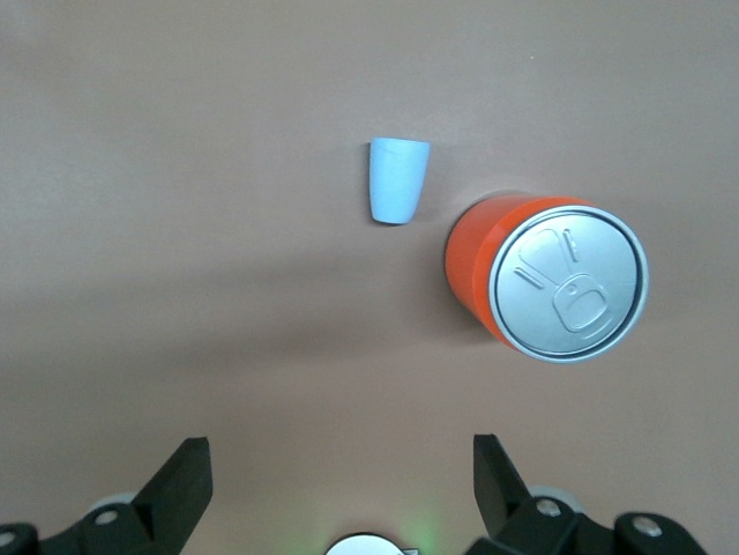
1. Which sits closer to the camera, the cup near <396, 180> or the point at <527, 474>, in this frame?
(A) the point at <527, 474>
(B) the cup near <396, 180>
(B)
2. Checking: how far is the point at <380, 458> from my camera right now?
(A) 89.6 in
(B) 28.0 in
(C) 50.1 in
(B)
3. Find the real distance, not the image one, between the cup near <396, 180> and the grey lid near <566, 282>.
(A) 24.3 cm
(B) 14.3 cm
(A)
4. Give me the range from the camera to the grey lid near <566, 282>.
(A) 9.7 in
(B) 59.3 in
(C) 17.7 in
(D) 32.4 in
(C)
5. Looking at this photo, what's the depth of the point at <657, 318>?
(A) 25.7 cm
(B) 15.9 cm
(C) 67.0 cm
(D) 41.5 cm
(C)
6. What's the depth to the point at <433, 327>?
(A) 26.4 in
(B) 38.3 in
(A)
